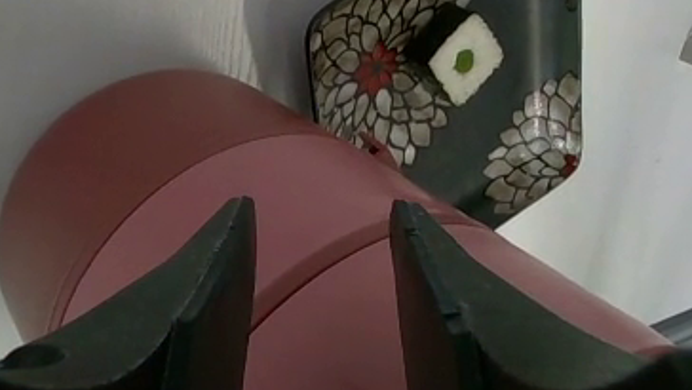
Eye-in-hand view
### Moving the black square flower-patterned plate @ (493,153) the greatest distance sideways to touch a side border, which border, right or left, would it touch?
left

### To centre the black square flower-patterned plate @ (493,153) in view, should the wrist camera pan right or left?
right

